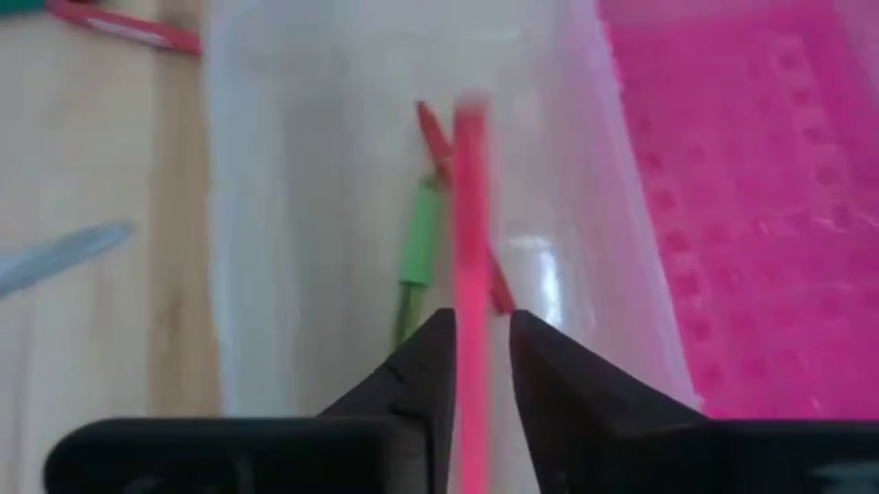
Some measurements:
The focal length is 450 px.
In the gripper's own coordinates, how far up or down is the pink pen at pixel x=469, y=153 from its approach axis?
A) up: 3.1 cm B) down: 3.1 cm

A) up: 3.1 cm

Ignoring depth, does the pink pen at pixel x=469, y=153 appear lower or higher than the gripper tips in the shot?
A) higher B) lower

A) higher

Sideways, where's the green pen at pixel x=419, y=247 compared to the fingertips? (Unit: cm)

Left: 1.8 cm.

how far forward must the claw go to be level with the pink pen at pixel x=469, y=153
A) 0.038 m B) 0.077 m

B) 0.077 m

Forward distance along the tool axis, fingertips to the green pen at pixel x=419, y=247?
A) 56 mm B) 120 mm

A) 56 mm

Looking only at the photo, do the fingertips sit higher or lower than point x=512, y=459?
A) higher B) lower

A) higher

